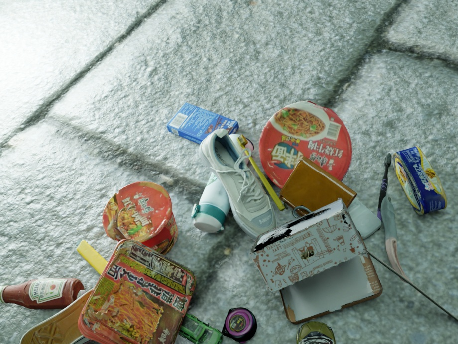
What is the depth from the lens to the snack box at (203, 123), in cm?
109.7
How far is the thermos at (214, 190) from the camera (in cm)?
97.0
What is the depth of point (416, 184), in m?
0.885
